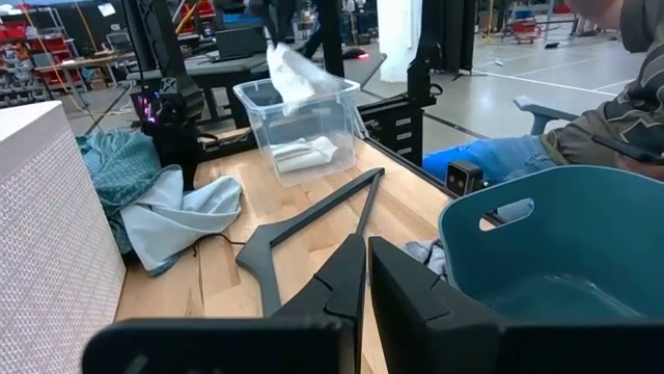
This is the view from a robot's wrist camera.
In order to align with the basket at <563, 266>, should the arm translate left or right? Relative to the end effector, the basket at <563, 266> falls on the right.
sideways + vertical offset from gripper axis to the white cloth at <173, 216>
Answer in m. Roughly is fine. To line the gripper up with the white cloth at <173, 216> in its own frame, it should move 0.23 meters left and 0.13 meters down.
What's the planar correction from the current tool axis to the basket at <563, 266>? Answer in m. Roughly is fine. The sideways and vertical offset from the gripper's axis to the basket at <563, 266> is 0.23 meters right and 0.14 meters down.
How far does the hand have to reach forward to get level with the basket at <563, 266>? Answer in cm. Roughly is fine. For the fingertips to be even with the basket at <563, 266>, the arm must advance 21 centimeters.
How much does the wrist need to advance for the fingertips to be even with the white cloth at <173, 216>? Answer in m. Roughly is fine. To be level with the white cloth at <173, 216>, the gripper must still advance 0.31 meters.
